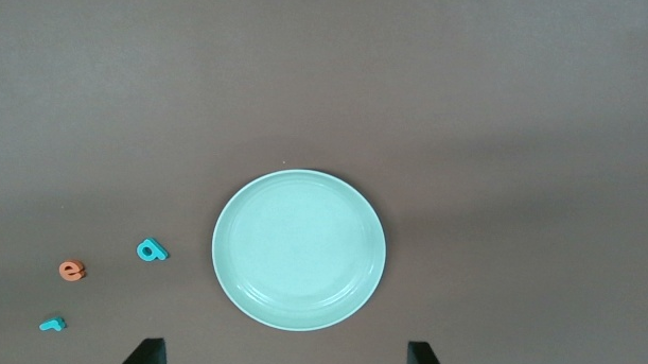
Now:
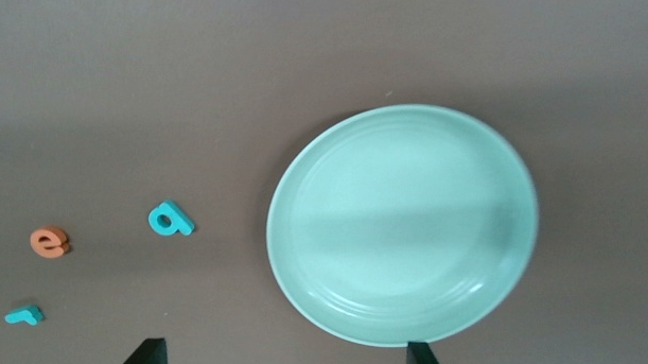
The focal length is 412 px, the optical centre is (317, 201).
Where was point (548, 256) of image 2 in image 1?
[407, 262]
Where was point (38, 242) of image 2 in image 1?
[64, 270]
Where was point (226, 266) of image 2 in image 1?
[190, 281]
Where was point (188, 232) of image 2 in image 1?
[163, 258]
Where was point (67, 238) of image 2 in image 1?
[83, 267]
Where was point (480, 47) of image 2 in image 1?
[336, 132]
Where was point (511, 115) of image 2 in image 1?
[363, 171]
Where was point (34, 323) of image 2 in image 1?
[59, 329]
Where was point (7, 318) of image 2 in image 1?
[41, 327]
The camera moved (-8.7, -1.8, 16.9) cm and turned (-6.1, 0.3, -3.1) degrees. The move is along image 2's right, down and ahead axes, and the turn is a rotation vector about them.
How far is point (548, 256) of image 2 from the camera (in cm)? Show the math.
Match in image 1: (407, 262)
Lens distortion: small
Without the rotation = (407, 262) rotated by (6.1, -0.3, 3.1) degrees = (402, 222)
Shift in x = 402 - 548 = -146 px
Pixels from centre = 402 - 317 = 85 px
Depth = (focal length * move right - pixels from centre * move ahead) / shift = (412 * (-8.7) - 85 * 16.9) / (-146) = (-3584.4 - 1436.5) / (-146) = -5020.9 / (-146) = 34.4 cm
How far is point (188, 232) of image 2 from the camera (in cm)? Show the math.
Match in image 1: (163, 258)
Lens distortion: small
Without the rotation = (163, 258) rotated by (6.1, -0.3, 3.1) degrees = (160, 205)
Shift in x = 160 - 188 = -28 px
Pixels from centre = 160 - 317 = -157 px
Depth = (focal length * move right - pixels from centre * move ahead) / shift = (412 * (-8.7) - (-157) * 16.9) / (-28) = (-3584.4 - (-2653.3)) / (-28) = -931.1 / (-28) = 33.3 cm
